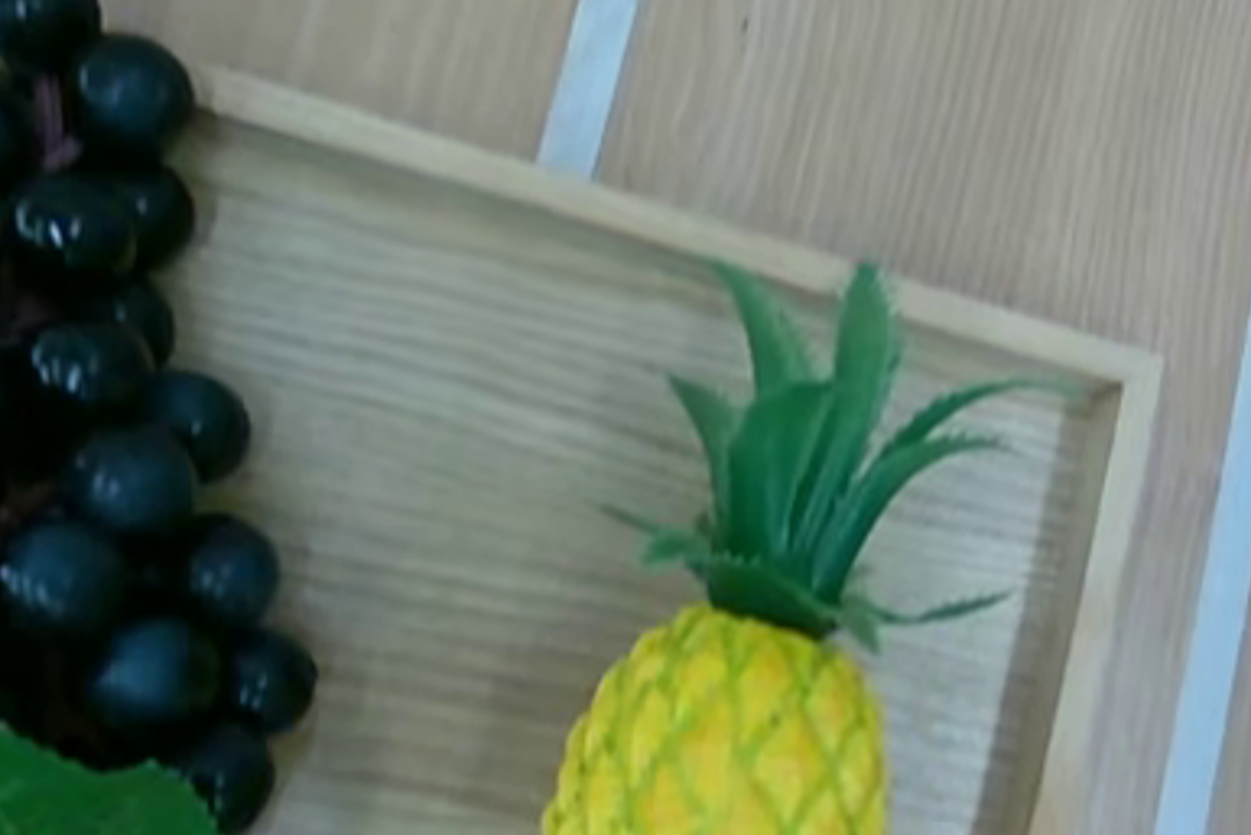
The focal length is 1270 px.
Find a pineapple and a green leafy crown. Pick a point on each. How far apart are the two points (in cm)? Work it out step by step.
Pineapple: pixel (713, 820), depth ≈ 19.6 cm
Green leafy crown: pixel (800, 488), depth ≈ 20.7 cm
Difference across the image ≈ 5.4 cm
Depth difference = 20.7 − 19.6 = 1.1 cm
Straight-line distance = √(difference across the image² + depth difference²) = √(5.4² + 1.1²) = 5.5 cm
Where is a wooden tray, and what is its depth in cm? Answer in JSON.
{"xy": [453, 326], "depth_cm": 25.3}
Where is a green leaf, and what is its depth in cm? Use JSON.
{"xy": [778, 352], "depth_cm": 21.2}
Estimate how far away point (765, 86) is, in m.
0.277
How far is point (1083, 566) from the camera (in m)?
0.256
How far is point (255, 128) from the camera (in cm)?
23.7
